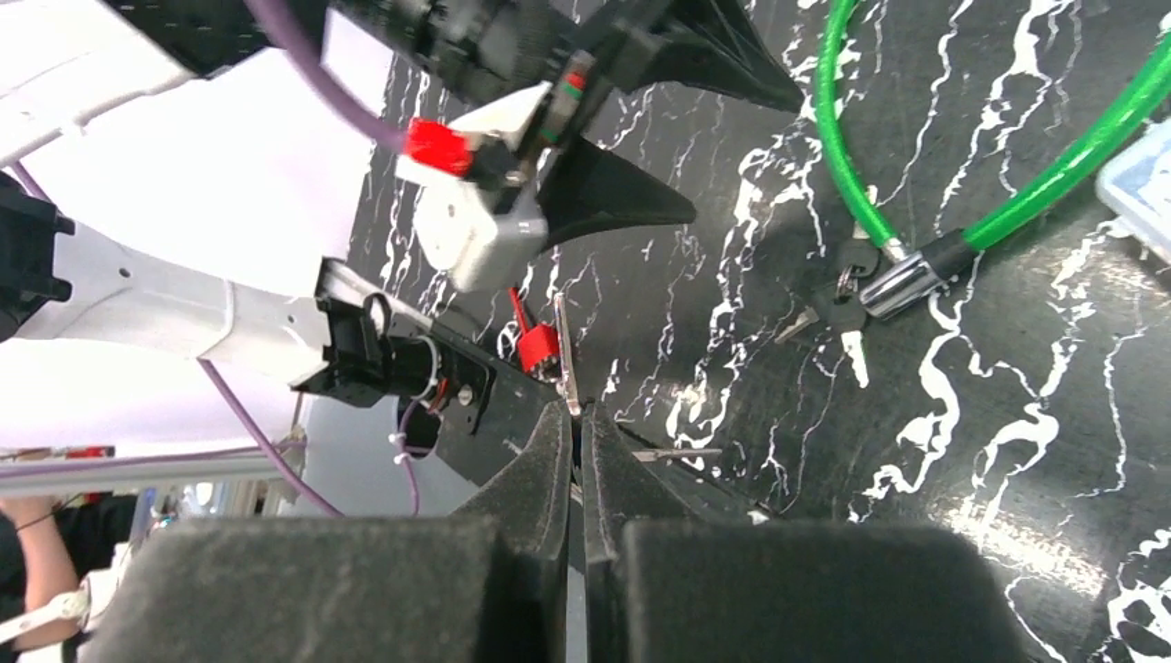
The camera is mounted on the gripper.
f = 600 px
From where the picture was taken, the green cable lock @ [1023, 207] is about 26.8 cm away.
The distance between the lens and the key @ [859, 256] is 34.1 cm.
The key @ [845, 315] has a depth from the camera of 34.0 cm.
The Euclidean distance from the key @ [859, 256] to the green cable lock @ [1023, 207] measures 8.5 cm.
